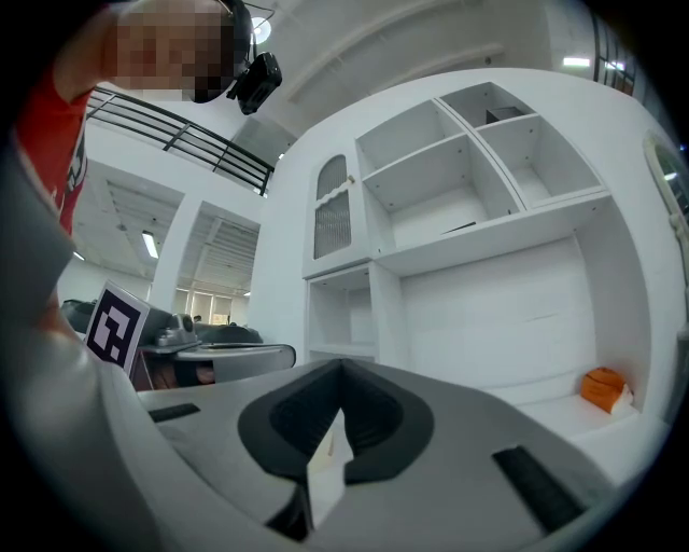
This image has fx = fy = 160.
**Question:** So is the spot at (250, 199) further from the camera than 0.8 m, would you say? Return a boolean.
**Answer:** true

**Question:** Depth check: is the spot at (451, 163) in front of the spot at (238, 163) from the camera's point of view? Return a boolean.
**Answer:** true

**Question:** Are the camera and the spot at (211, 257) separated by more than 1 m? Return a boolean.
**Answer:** true

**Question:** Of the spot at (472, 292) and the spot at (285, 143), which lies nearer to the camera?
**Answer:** spot at (472, 292)

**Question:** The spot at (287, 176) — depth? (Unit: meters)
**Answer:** 1.69

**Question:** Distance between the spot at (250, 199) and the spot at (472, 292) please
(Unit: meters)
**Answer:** 2.24

